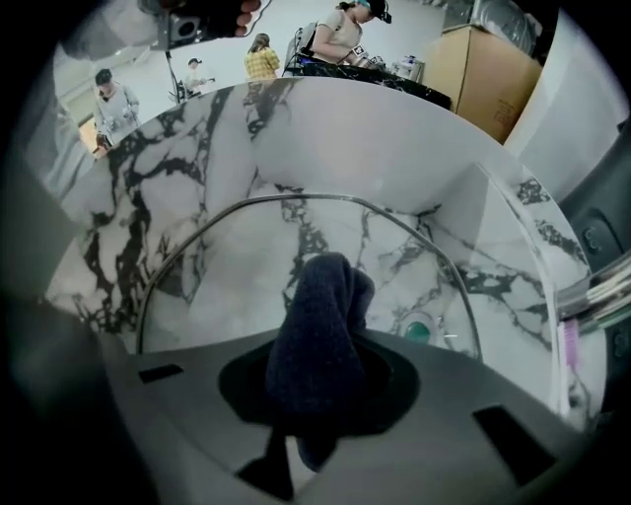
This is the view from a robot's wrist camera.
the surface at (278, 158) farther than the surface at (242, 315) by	0.058 meters.
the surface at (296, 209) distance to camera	0.220 meters.
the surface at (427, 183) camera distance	0.179 meters.
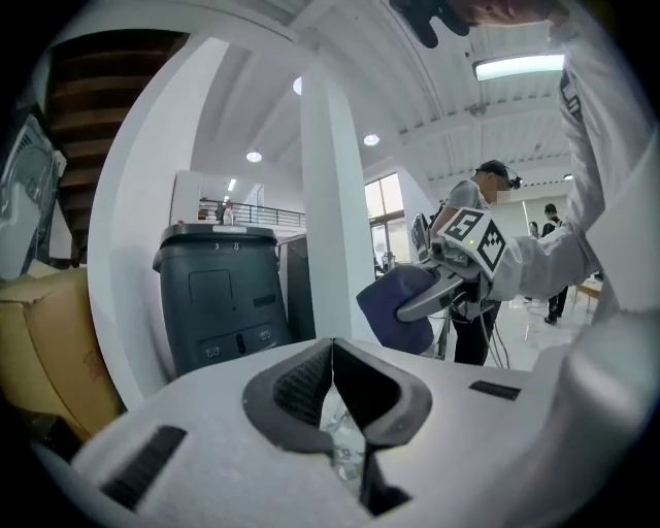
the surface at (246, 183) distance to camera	4.214 meters.
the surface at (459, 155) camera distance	1.995 meters.
